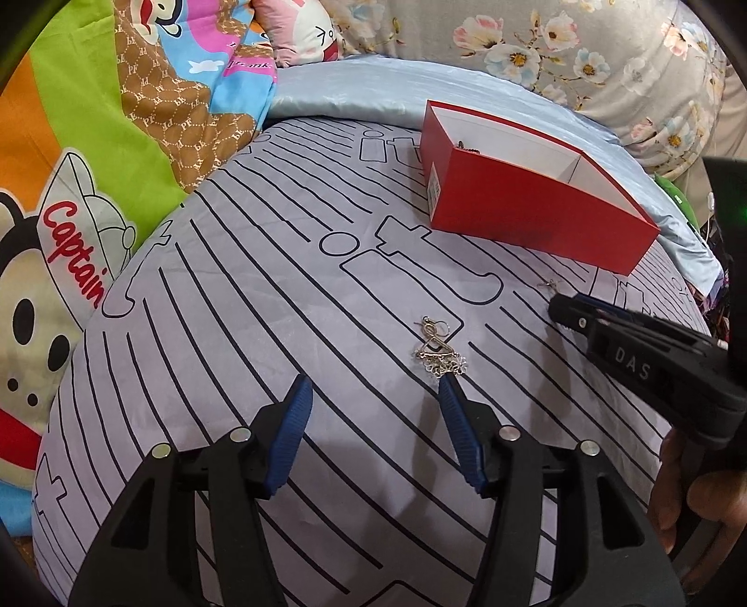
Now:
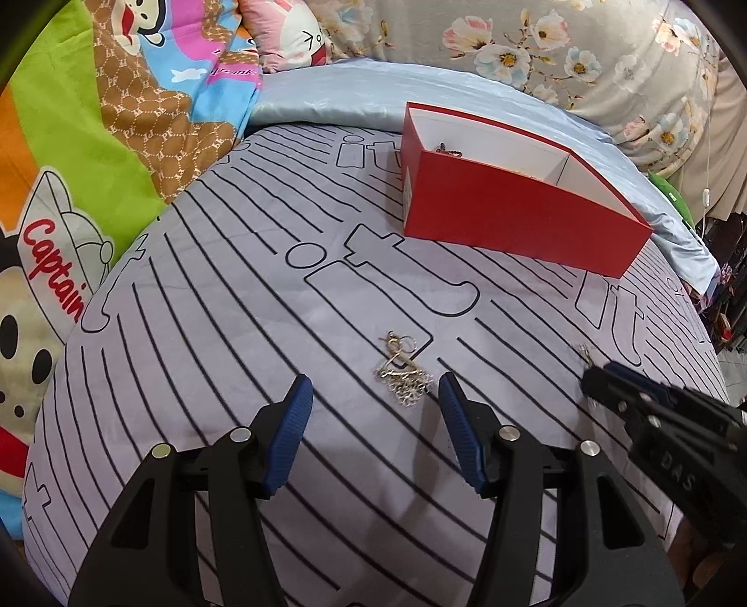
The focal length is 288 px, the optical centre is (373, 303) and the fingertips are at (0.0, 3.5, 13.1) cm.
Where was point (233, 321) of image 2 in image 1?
[270, 305]
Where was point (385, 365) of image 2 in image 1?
[422, 348]
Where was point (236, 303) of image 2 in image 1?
[273, 287]
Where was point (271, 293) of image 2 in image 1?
[307, 279]
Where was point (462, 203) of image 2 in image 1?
[486, 199]
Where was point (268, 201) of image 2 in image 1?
[296, 191]
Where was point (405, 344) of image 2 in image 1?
[439, 329]
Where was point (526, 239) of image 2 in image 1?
[542, 235]
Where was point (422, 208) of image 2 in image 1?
[448, 202]
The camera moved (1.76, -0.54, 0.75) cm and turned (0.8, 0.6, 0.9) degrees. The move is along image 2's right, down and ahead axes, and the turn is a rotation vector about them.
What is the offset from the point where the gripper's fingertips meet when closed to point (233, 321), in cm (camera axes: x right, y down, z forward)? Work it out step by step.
Match in image 1: (270, 305)
Lens distortion: too large to triangulate
Depth ≈ 14.0 cm
Right of the camera ≈ -7.5 cm
Down from the camera ≈ 0.9 cm
Offset = (right, down, depth) - fingertips = (-7.5, 0.9, 14.0) - (0.0, 3.5, 13.1) = (-7.5, -2.6, 0.9) cm
Between the fingers? no
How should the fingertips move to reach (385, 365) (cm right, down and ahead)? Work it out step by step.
Match in image 1: (422, 348)
Lens distortion: small
Corrected for the turn = (422, 348) rotated by (-0.8, -0.6, -0.9) degrees = (420, 351)
Shift in x = 420 - 385 = 35 px
Pixels from centre = 420 - 373 = 47 px
Depth = (focal length * move right - pixels from centre * move ahead) / shift = (288 * 1.76 - 47 * 0.75) / 35 = (506.88 - 35.25) / 35 = 471.63 / 35 = 13.5 cm
Right of the camera = (x - centre x) * depth / focal length = (385 - 373) * 13.5 / 288 = 0.6 cm
Down from the camera = (y - centre y) * depth / focal length = (365 - 303) * 13.5 / 288 = 2.9 cm
Offset = (right, down, depth) - fingertips = (0.6, 2.9, 13.5) - (0.0, 3.5, 13.1) = (0.6, -0.6, 0.4) cm
Between the fingers? maybe
